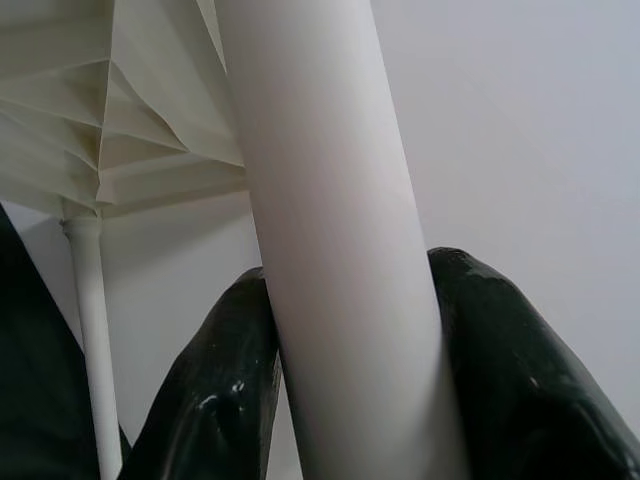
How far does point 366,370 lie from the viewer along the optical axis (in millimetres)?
65

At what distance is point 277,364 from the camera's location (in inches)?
2.96

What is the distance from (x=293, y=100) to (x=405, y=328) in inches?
1.65

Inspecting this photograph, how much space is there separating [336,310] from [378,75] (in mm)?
43

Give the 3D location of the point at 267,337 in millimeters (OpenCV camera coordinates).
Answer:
(-9, 18, 69)

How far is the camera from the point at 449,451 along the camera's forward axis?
0.063 m

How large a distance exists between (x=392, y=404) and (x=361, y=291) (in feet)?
0.060

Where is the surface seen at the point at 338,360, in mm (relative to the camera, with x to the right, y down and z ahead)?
(3, 21, 66)

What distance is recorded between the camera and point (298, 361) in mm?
70

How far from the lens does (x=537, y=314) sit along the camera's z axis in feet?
0.206

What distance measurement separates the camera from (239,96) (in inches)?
2.90

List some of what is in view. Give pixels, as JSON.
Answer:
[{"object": "ribbed tabletop underside", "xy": [120, 121]}]

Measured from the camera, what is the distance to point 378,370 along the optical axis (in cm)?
6.4

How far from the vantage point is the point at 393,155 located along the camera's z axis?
7.3cm
